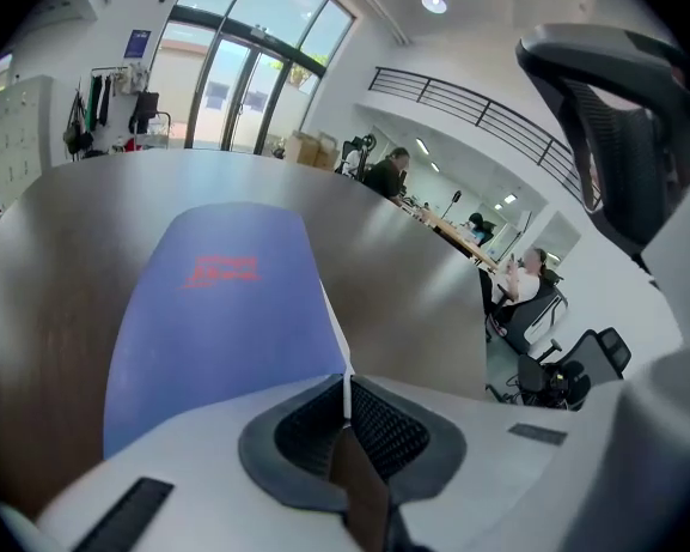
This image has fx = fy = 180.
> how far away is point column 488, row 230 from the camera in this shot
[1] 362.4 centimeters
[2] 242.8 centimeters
2
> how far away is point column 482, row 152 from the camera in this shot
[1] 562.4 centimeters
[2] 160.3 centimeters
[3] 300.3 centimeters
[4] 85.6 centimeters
3
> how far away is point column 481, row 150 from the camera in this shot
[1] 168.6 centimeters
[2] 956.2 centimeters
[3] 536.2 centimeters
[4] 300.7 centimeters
4
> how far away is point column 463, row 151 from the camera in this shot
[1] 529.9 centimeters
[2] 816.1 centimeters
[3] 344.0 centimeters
3
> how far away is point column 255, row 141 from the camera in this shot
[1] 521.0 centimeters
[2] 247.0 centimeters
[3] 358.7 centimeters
3
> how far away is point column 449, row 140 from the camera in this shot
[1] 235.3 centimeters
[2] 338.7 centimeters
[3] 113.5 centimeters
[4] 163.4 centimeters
2
